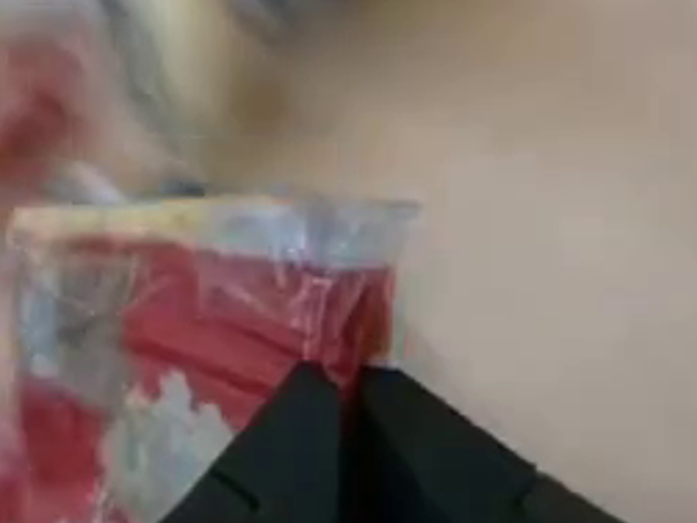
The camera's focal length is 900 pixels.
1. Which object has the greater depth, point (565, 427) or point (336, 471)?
Point (565, 427)
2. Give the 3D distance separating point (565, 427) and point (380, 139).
0.120 m
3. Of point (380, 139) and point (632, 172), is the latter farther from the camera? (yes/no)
No
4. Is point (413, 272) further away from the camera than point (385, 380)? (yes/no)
Yes
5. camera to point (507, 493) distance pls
0.073 m
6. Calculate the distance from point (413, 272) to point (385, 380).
0.148 m
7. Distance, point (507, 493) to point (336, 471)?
0.014 m
